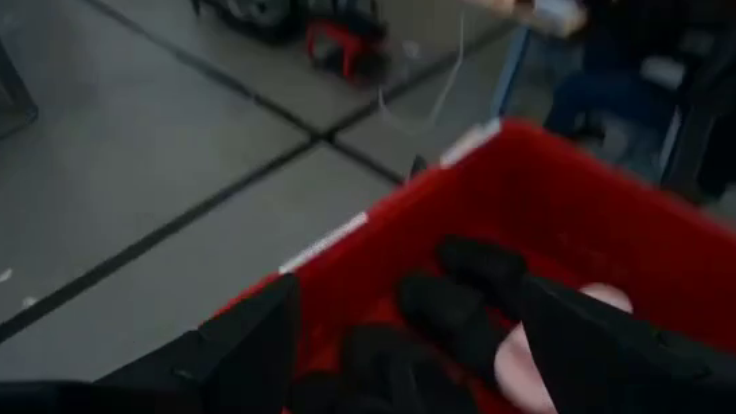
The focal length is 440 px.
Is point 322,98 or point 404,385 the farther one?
point 322,98

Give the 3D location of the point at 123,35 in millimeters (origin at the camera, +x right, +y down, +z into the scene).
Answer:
(-1639, -1148, 2951)

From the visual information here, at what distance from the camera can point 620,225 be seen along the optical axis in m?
0.63

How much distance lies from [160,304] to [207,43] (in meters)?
2.07

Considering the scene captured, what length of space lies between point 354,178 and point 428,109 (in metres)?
0.81

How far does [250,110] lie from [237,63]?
55.3 cm

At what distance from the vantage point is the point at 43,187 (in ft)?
6.22

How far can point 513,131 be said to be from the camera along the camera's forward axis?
67.7 centimetres

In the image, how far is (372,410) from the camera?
1.634 feet

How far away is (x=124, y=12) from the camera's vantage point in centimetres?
320.2

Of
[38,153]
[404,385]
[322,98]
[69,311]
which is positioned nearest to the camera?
[404,385]

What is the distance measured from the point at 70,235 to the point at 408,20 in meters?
2.90

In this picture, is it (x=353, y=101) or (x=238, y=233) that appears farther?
(x=353, y=101)

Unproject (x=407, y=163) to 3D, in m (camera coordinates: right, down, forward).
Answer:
(0.203, -0.226, 2.272)

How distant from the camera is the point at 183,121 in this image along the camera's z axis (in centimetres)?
234.3

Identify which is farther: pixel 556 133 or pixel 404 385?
pixel 556 133

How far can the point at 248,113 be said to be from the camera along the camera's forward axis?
8.049 feet

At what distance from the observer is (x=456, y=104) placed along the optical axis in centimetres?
276.4

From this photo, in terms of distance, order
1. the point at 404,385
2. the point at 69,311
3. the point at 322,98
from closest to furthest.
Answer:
1. the point at 404,385
2. the point at 69,311
3. the point at 322,98

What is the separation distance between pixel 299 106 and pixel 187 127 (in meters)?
0.62

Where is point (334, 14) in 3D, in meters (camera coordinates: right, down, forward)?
(-0.207, -1.193, 2.730)

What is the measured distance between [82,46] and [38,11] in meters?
0.63

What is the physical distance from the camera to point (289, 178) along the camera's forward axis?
6.913 ft
